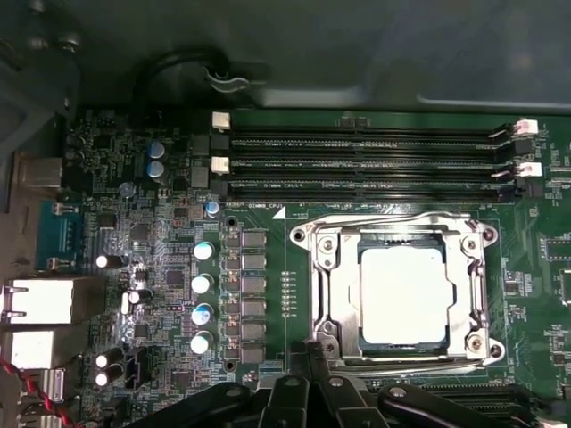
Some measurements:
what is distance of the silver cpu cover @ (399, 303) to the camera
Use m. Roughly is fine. 0.16 m
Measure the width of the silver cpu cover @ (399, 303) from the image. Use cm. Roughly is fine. 8 cm
